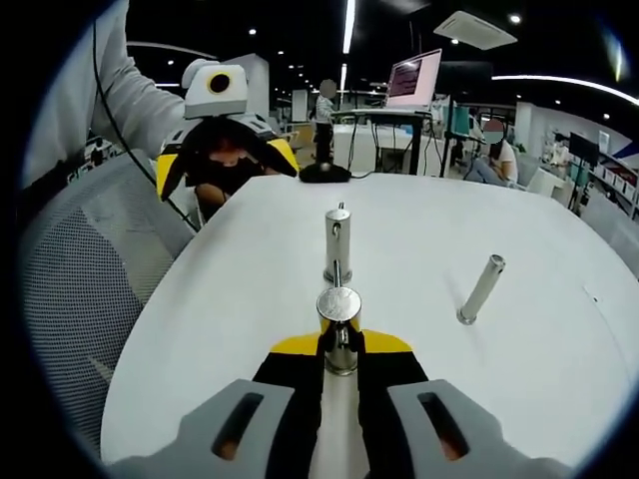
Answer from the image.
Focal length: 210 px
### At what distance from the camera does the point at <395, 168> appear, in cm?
Roughly 221.1 cm from the viewpoint.

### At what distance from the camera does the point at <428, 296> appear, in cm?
Roughly 17.0 cm from the viewpoint.

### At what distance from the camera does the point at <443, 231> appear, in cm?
Roughly 26.9 cm from the viewpoint.

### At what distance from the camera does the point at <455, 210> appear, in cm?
Roughly 33.2 cm from the viewpoint.

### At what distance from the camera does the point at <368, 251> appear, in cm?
Roughly 22.8 cm from the viewpoint.

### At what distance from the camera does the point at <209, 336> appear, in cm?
Roughly 13.1 cm from the viewpoint.

